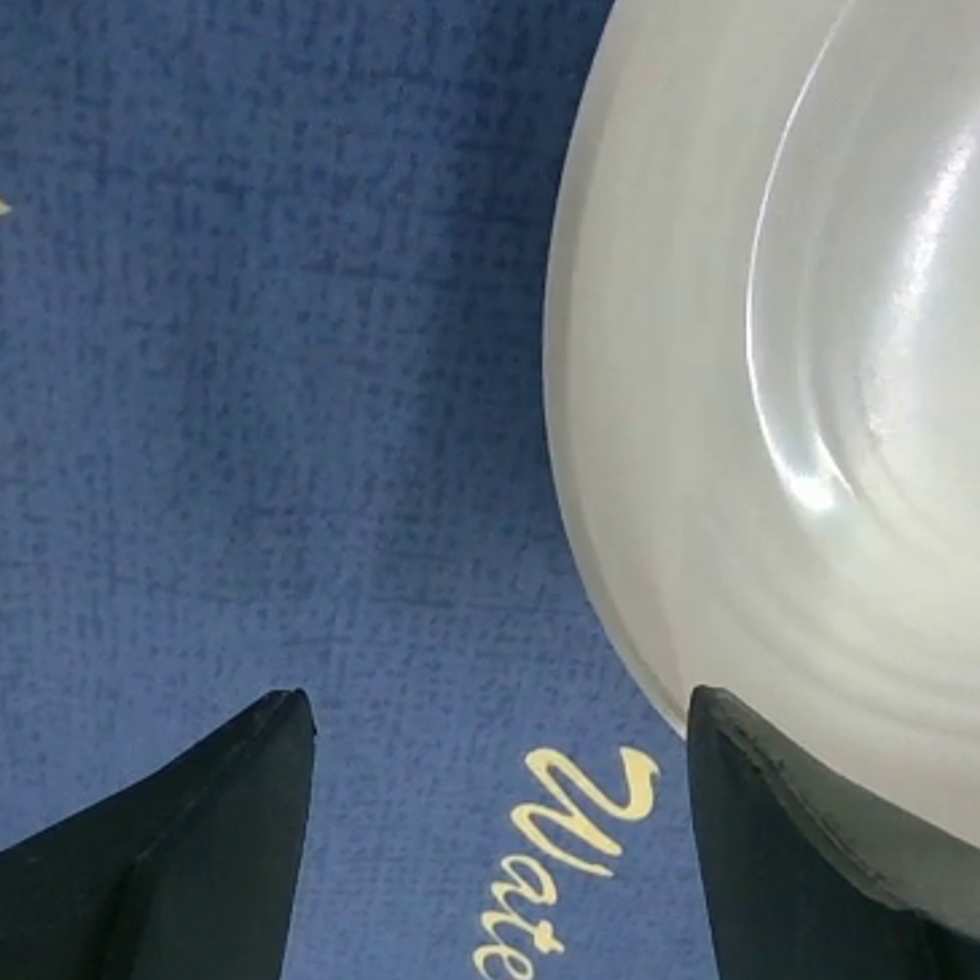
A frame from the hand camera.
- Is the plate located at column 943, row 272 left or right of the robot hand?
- My answer: right.
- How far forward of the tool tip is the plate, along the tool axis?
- Around 4.1 centimetres forward.
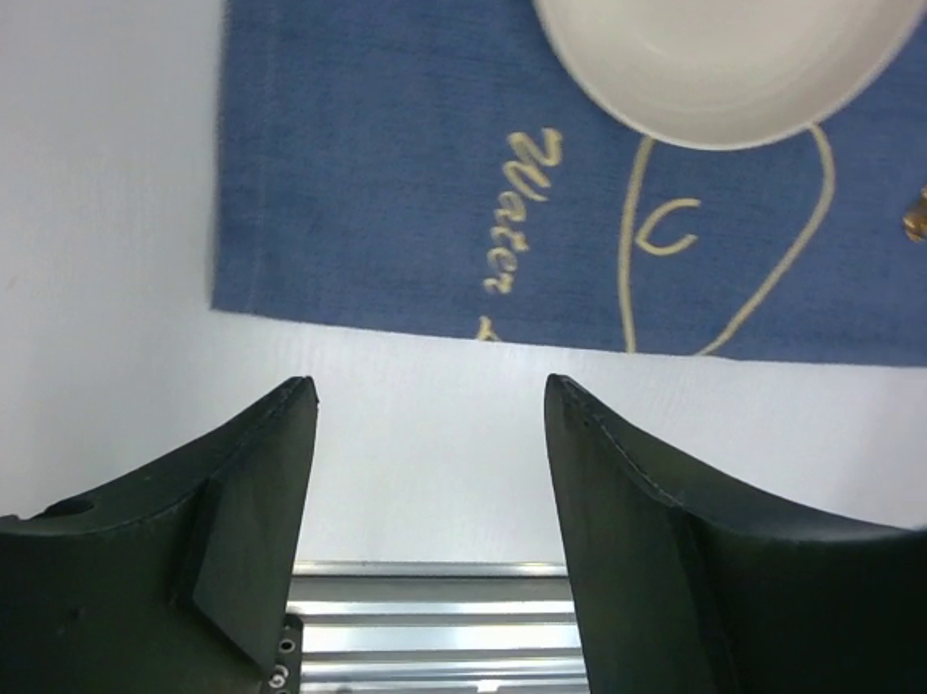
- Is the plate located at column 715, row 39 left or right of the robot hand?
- My answer: right.
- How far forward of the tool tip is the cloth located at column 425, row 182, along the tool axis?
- Around 16.2 centimetres forward.
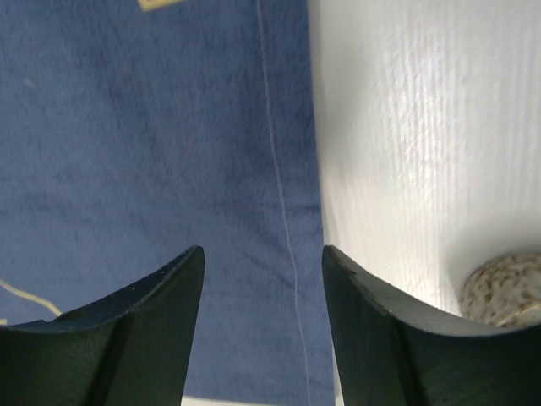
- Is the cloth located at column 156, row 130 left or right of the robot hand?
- My answer: left.
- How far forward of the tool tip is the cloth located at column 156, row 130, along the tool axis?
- Around 5.7 centimetres forward.
